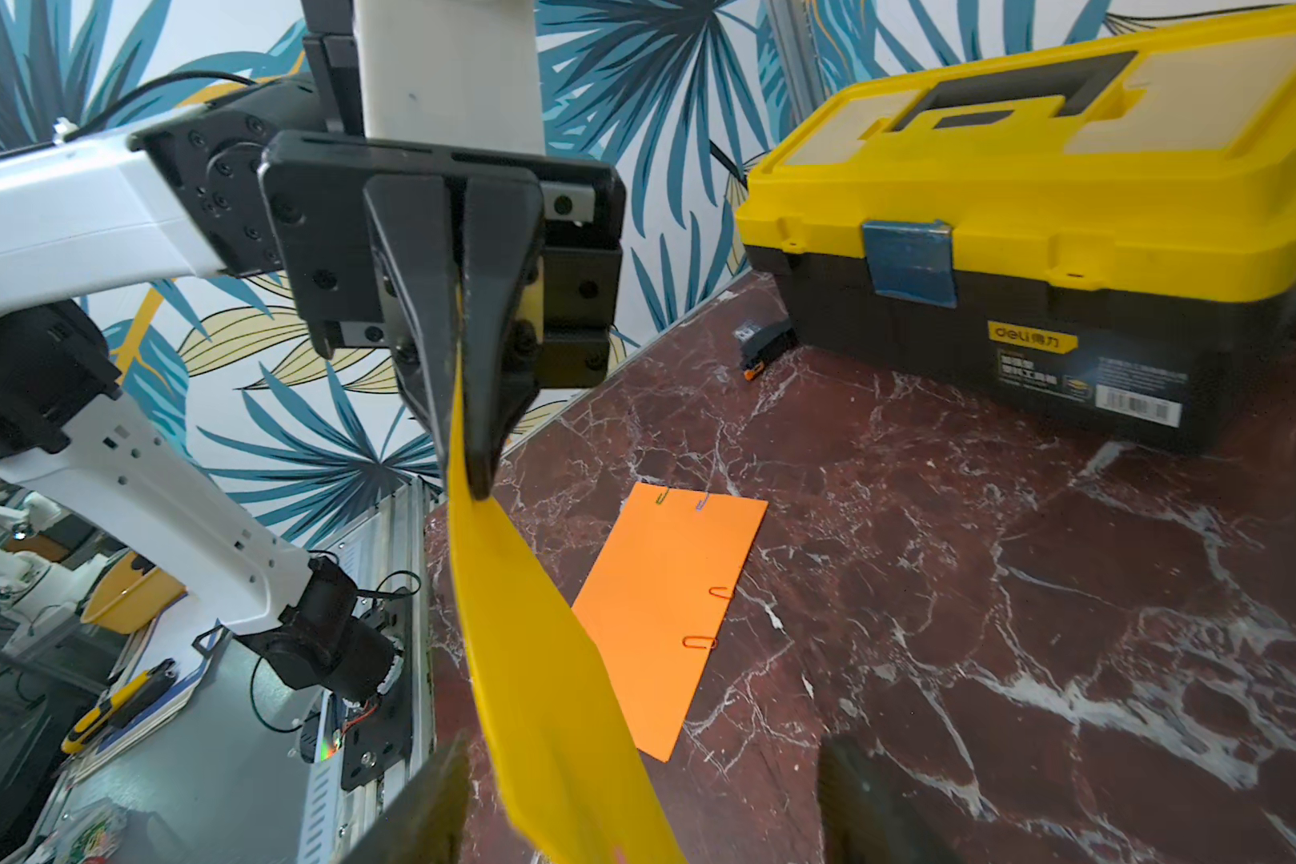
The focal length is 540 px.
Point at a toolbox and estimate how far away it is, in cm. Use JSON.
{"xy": [1062, 229], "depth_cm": 29.1}
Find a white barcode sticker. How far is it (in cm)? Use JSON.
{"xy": [1115, 399], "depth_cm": 34.1}
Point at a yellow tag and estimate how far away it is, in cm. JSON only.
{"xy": [1019, 335], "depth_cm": 36.2}
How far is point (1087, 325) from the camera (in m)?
0.318
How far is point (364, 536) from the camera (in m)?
0.768
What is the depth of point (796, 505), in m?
0.458
